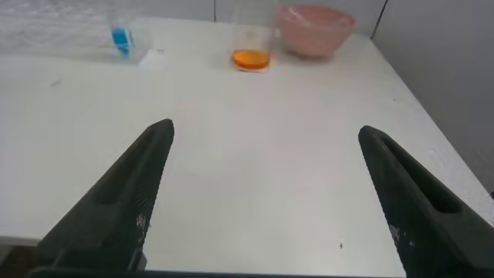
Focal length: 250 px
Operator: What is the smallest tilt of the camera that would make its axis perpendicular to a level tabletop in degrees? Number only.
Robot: 47
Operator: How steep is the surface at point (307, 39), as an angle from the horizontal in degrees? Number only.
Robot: 73
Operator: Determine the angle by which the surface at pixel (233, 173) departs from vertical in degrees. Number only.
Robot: 90
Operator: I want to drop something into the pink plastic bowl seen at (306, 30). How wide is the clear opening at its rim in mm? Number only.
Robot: 140
